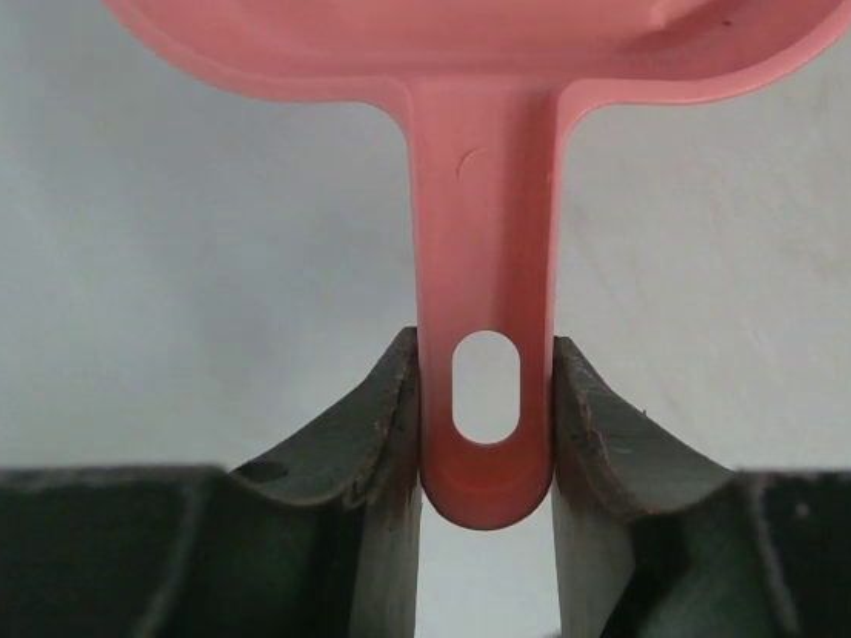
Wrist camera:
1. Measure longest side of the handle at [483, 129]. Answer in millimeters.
80 millimeters
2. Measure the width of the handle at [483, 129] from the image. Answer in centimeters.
2.4 centimeters
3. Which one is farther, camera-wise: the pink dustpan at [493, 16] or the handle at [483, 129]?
the pink dustpan
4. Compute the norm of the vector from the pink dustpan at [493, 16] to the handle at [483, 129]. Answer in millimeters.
39 millimeters
